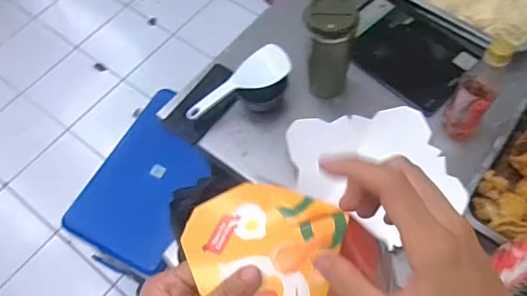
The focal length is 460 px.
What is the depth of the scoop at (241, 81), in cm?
78.6
